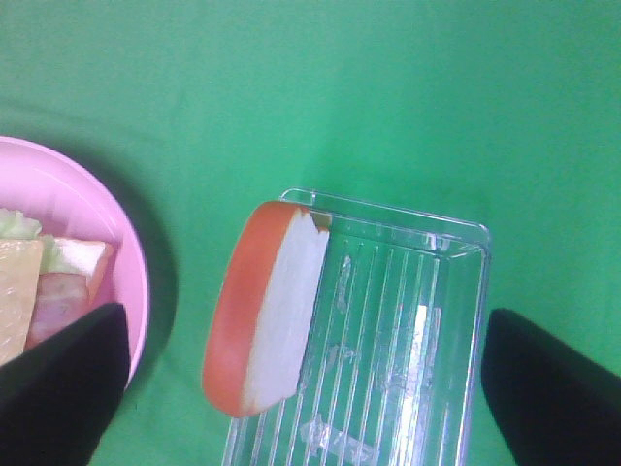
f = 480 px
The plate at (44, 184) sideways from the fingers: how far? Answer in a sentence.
For the fingers to line up with the plate at (44, 184), the hand should shift 17.2 cm to the left.
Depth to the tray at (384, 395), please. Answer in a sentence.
Seen from the camera, the tray at (384, 395) lies at a depth of 32.7 cm.
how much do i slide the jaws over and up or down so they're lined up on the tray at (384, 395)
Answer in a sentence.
In its own frame, the gripper should go toward the tray at (384, 395) by 5.3 cm to the right and 15.7 cm down.
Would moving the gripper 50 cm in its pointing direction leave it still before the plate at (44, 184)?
No
